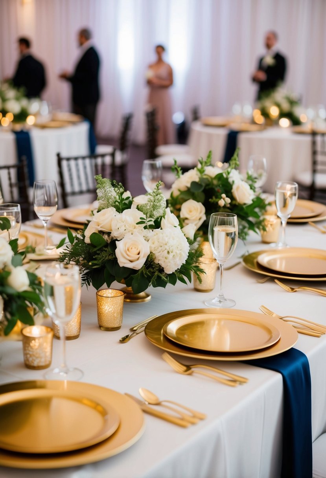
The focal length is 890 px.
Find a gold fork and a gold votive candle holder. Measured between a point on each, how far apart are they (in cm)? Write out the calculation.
Gold fork: at (190, 371), depth ≈ 176.4 cm
Gold votive candle holder: at (37, 346), depth ≈ 175.3 cm
Difference in the image plane ≈ 30.6 cm
Depth difference = 176.4 - 175.3 = 1.1 cm
Distance = sqrt(difference in the image plane^2 + depth difference^2) = sqrt(30.6^2 + 1.1^2) = 30.6 cm
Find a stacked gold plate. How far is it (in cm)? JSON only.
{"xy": [221, 334], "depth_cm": 191.2}
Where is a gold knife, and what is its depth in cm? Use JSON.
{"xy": [159, 413], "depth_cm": 161.3}
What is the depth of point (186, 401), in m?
1.661
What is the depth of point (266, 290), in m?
2.270
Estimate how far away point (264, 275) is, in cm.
240.0
